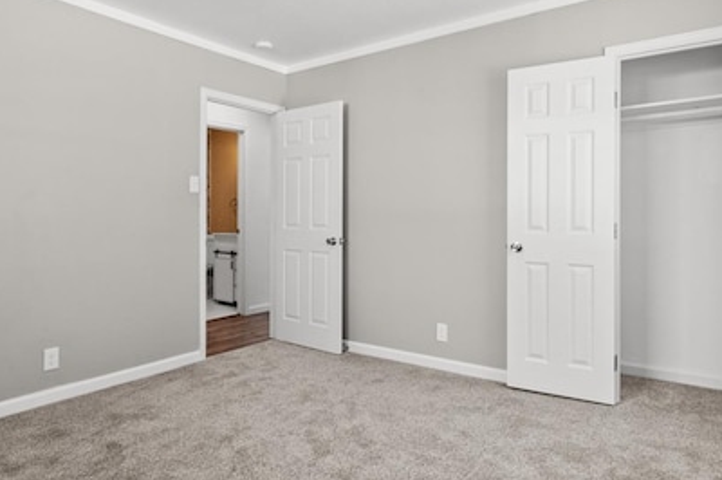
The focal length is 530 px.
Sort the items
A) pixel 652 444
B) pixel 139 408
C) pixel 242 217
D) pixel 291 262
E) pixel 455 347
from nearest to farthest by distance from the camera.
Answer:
pixel 652 444, pixel 139 408, pixel 455 347, pixel 291 262, pixel 242 217

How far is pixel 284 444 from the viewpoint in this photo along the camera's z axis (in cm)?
275

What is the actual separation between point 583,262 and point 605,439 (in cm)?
99

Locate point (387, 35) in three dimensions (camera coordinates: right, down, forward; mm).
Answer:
(207, -1629, 4016)

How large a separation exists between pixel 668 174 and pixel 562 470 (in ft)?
7.29

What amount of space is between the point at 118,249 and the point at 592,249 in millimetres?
3101

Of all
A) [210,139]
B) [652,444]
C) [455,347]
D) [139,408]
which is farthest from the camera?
[210,139]

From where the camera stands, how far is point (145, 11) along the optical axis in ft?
11.6

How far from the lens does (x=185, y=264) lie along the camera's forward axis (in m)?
4.08

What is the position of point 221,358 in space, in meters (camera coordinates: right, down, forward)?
(-1.11, 0.91, 4.29)

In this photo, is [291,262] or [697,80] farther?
[291,262]

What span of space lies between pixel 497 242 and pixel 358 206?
49.1 inches

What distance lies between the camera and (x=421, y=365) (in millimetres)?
4087

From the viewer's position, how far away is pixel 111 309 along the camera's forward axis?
143 inches

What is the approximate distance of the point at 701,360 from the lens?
3.59m

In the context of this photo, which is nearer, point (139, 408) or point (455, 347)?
point (139, 408)

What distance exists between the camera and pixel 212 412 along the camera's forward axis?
3172 mm

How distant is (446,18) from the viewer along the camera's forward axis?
3675mm

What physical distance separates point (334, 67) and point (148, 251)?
215cm

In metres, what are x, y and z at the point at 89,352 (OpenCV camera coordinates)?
(-1.76, 0.71, 3.52)

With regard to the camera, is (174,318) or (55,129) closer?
(55,129)

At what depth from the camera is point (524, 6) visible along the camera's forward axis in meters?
3.43

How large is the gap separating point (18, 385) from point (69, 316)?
45 centimetres
